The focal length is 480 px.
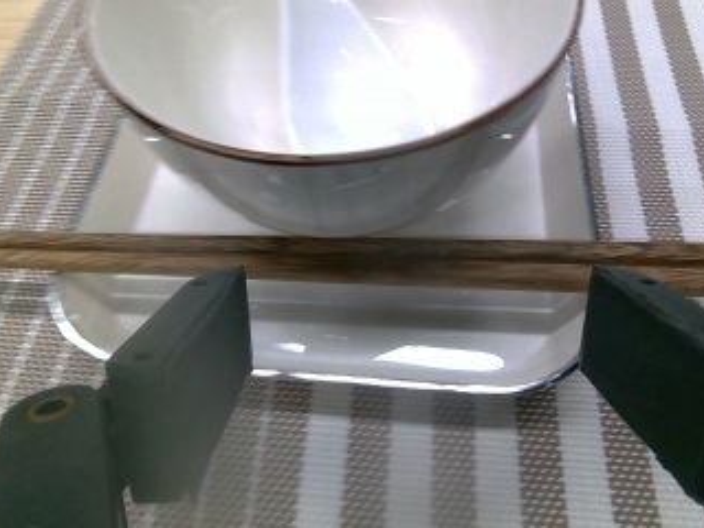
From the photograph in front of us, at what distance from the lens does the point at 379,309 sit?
5.70 inches

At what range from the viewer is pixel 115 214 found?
0.158 meters

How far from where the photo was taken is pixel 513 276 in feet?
0.392

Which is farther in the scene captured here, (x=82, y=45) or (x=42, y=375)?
(x=82, y=45)

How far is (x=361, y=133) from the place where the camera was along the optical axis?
14.1 centimetres

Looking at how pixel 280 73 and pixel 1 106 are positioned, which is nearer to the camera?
pixel 280 73

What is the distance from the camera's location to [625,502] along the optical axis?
0.388 feet

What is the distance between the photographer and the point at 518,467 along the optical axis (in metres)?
0.124

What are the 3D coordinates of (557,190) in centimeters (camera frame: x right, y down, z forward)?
(6.8, -2.4, 15.4)

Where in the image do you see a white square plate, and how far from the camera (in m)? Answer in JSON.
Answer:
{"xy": [348, 364], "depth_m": 0.138}

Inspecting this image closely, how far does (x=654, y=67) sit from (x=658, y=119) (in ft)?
0.093

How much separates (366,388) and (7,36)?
222 millimetres

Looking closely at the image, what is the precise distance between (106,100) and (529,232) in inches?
6.68

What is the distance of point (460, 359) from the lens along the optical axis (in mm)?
136

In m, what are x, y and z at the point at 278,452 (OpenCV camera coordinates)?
(-0.020, 0.051, 0.130)

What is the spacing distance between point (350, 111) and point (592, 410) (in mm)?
110

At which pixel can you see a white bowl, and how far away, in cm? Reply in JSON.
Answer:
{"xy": [337, 100], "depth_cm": 14.2}

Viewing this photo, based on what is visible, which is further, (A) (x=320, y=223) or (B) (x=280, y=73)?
(B) (x=280, y=73)

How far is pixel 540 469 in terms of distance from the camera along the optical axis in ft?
0.404
